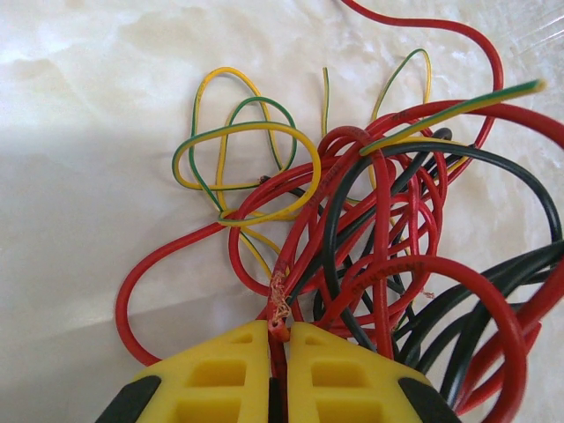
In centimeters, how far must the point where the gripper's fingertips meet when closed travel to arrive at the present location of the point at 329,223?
3.5

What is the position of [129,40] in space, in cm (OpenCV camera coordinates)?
(-4.9, -5.8, 11.4)

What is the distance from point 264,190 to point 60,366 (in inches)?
3.00

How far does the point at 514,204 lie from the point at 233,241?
228mm

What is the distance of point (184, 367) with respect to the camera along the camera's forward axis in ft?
0.225

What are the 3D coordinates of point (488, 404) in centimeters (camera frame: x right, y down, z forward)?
(11.6, 10.4, 18.8)

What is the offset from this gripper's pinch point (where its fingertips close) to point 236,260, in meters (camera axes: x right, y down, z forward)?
(-0.014, -0.019, 0.023)

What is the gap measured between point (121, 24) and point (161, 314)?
0.095 m

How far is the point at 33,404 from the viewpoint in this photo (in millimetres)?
86

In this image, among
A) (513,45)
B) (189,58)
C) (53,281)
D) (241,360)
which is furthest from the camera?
(513,45)

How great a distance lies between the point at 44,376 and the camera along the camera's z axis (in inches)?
3.45

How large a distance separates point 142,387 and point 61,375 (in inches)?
1.75

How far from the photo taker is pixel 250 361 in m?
0.071

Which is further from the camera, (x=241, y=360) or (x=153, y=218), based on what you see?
(x=153, y=218)

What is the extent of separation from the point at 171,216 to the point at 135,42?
5.9cm

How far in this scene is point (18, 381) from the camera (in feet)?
0.278

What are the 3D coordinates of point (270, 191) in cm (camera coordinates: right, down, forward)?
(-0.2, -0.8, 12.0)

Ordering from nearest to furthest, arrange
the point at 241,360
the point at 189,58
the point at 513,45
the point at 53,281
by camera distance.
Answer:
1. the point at 241,360
2. the point at 53,281
3. the point at 189,58
4. the point at 513,45

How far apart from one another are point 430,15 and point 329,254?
0.215m

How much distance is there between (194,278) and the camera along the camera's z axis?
11.3 cm

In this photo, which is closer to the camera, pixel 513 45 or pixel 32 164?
pixel 32 164

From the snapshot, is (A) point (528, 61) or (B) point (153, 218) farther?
(A) point (528, 61)

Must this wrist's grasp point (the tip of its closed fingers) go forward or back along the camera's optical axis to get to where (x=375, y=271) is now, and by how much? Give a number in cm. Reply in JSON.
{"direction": "back", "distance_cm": 1.7}

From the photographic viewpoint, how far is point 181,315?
10.9 cm

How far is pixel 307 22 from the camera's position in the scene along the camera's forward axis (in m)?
0.161

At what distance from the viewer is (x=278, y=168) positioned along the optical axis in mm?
139

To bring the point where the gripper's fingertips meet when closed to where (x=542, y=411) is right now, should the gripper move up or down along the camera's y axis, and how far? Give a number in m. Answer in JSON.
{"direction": "down", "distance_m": 0.092}
